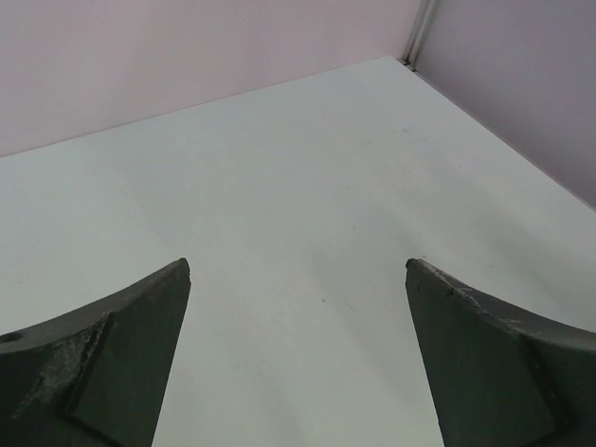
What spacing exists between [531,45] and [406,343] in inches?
24.89

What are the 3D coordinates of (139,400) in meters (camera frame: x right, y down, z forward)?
(-0.045, 0.050, 0.104)

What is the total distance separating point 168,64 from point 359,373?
0.573 meters

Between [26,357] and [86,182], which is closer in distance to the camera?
[26,357]

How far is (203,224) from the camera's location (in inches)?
21.15

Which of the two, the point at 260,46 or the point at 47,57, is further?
the point at 260,46

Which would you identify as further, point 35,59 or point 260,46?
point 260,46

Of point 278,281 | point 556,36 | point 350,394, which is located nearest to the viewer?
point 350,394

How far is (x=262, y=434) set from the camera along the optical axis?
38.1cm

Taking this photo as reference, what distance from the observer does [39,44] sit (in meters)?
0.511

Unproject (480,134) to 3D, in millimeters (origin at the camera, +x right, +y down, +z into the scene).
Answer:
(376, -184, 754)

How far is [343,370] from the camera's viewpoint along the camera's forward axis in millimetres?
429

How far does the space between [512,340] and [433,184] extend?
23.90 inches

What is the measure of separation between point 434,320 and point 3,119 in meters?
0.680

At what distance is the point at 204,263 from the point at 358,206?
0.836ft

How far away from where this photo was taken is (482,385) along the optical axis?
8.8 cm

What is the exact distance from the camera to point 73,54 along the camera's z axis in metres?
0.542

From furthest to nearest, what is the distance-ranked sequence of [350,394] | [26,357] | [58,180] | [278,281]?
[58,180], [278,281], [350,394], [26,357]

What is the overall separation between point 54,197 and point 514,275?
0.685m

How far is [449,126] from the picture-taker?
29.81 inches

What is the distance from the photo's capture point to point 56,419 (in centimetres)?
7.1

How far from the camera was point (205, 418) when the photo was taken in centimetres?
38.4

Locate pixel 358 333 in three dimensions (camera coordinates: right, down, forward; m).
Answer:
(0.076, 0.138, 0.460)
